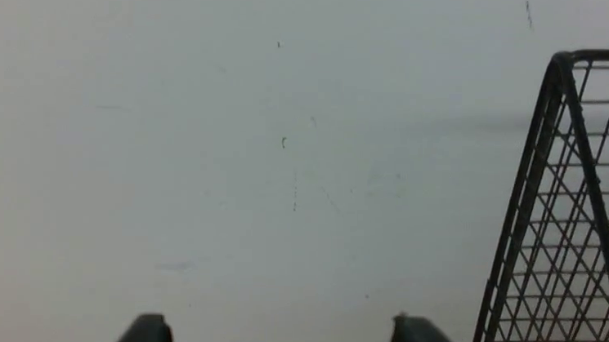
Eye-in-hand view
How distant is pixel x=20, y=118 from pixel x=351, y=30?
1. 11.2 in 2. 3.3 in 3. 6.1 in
3
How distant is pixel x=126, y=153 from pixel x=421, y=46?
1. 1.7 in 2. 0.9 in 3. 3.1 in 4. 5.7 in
4
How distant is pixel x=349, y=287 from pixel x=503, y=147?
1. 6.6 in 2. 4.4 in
2
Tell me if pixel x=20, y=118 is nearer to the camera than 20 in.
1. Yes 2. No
1
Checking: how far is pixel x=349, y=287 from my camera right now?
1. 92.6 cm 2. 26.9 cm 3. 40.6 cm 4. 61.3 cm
3
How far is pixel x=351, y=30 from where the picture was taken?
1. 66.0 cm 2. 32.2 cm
2
